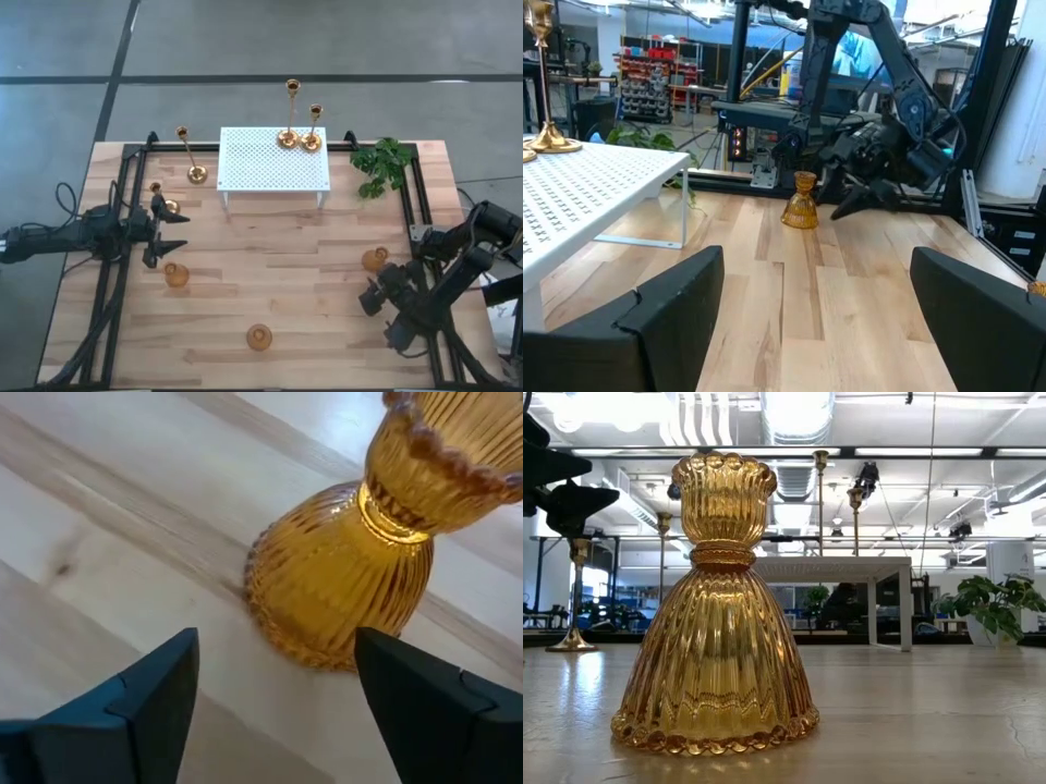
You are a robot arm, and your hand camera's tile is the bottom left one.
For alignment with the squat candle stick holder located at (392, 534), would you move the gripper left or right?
Right.
